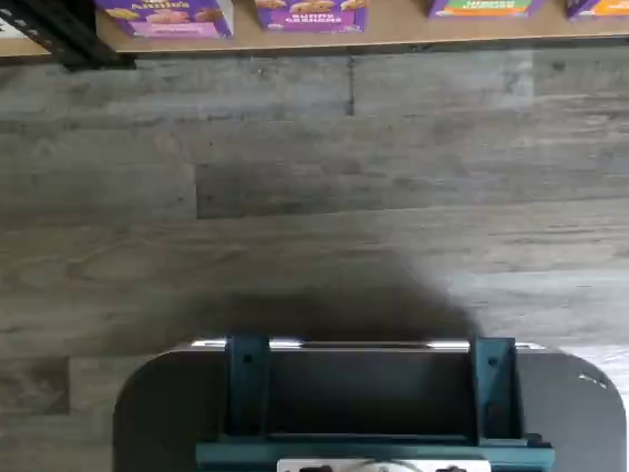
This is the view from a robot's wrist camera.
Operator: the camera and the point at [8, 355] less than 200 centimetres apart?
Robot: yes
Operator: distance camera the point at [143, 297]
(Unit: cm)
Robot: 99.8
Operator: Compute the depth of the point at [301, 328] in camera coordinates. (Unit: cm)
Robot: 98.5
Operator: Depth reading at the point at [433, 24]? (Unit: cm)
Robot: 92.5
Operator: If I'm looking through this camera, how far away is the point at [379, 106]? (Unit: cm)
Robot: 99.2
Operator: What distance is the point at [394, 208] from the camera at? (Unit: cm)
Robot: 98.5
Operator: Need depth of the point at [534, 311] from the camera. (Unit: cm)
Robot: 97.7
